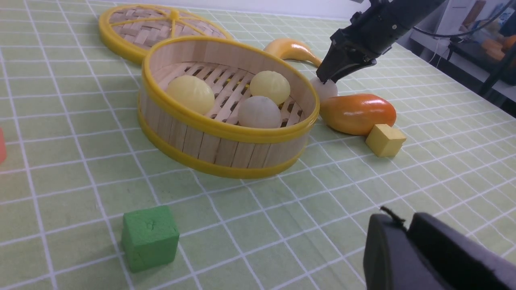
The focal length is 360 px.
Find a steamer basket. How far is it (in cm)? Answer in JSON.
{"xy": [230, 150], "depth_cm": 37.6}
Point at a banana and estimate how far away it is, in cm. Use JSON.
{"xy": [287, 48], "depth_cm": 67.3}
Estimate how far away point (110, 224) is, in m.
0.310
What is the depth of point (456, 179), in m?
0.533
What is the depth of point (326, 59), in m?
0.555
